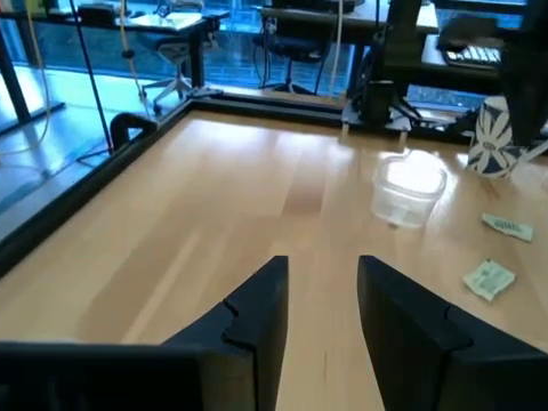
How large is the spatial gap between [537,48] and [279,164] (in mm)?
356

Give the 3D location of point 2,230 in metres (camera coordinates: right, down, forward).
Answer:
(-1.274, 0.116, 1.734)

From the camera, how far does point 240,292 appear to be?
0.08 meters

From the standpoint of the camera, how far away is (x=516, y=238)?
1.490ft

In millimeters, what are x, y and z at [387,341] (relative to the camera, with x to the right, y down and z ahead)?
(25, 30, 80)

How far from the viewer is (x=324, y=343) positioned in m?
0.32

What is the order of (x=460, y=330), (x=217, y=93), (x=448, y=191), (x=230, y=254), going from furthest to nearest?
1. (x=217, y=93)
2. (x=448, y=191)
3. (x=230, y=254)
4. (x=460, y=330)

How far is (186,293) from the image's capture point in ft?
1.16

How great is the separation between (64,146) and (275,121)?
2.23 m

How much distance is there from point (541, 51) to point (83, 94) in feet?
12.00

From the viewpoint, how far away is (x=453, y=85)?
2.981ft

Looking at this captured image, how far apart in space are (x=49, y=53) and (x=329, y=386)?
4151 mm

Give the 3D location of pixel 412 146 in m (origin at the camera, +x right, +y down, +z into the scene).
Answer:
(0.252, -0.107, 0.668)

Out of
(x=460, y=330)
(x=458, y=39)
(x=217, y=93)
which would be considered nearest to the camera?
(x=460, y=330)

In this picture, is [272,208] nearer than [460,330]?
No

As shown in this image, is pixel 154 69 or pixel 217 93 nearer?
pixel 217 93

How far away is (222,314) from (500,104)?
0.60m

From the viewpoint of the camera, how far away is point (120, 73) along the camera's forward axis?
3467mm

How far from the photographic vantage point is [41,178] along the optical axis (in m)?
2.12

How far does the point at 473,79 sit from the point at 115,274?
0.92m

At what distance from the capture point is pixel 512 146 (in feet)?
1.76

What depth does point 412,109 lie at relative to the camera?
71.0cm

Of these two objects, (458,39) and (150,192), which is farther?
(150,192)
